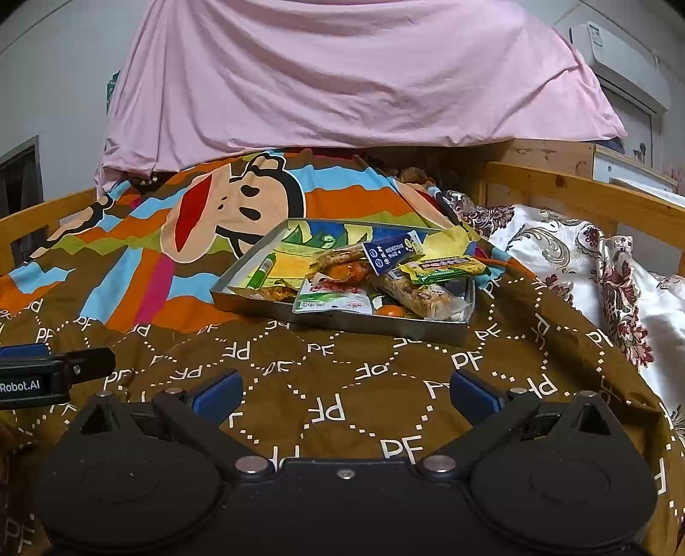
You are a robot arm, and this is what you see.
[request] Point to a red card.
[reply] not in this picture
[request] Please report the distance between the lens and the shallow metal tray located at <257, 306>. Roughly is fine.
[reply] 0.40 m
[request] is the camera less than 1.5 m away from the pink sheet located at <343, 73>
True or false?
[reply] true
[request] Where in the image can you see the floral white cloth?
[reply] <600, 274>
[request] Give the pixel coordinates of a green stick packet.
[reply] <261, 270>
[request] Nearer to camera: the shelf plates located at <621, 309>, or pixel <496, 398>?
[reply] no shelf plates visible
